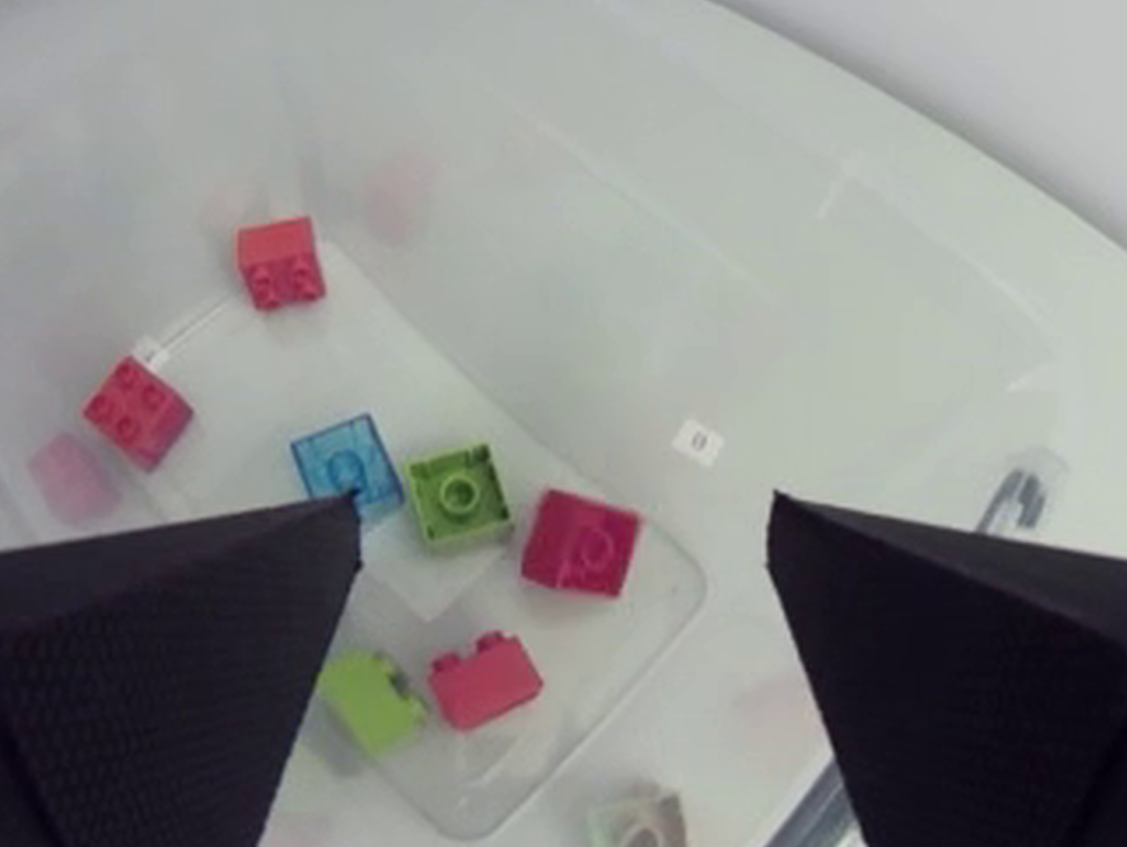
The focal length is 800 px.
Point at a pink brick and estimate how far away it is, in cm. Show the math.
Position in the image: (579, 544)
Endpoints: (530, 531), (631, 561)
Size in the image = sqrt((631 - 530)**2 + (561 - 531)**2) = 105 px
Actual size ~ 3.6 cm
Distance from the camera = focal length * actual size / size in the image = 800 * 3.6 / 105 = 27.4 cm
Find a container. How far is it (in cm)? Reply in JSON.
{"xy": [642, 176], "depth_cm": 19.4}
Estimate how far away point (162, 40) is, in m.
0.23
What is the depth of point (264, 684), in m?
0.08
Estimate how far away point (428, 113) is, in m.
0.24
